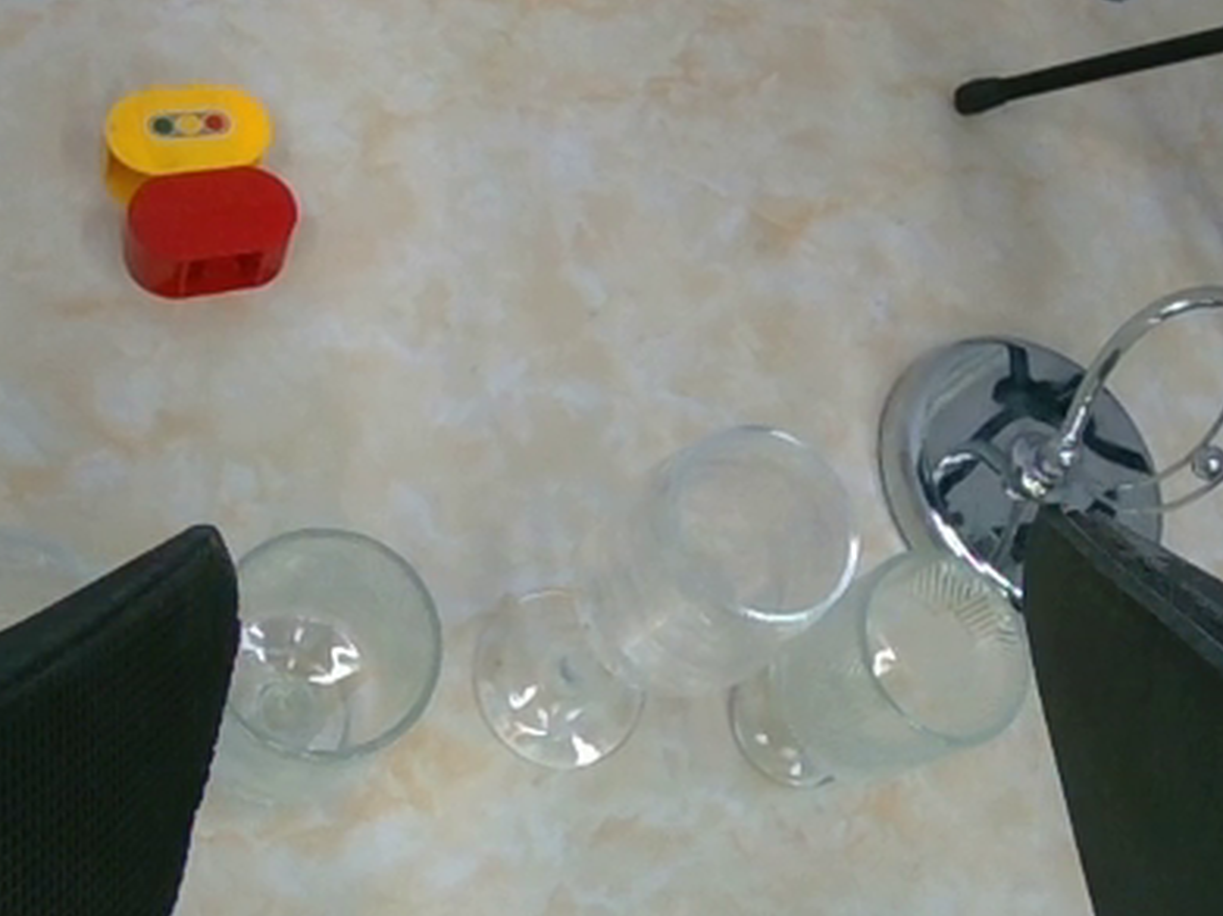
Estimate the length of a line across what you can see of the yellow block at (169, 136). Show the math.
Actual span: about 6.3 cm
Opposite edges: (108, 155), (263, 107)
Span in pixels = sqrt((263 - 108)^2 + (155 - 107)^2) = 162 px
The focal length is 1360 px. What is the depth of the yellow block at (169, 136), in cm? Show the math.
Distance from the camera = focal length * actual span / span in pixels = 1360 * 6.3 / 162 = 52.9 cm
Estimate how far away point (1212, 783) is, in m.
0.101
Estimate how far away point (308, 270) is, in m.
0.558
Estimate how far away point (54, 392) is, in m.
0.497
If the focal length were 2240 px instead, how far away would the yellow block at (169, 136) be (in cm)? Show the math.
Distance from the camera = focal length * actual span / span in pixels = 2240 * 6.3 / 162 = 87.1 cm
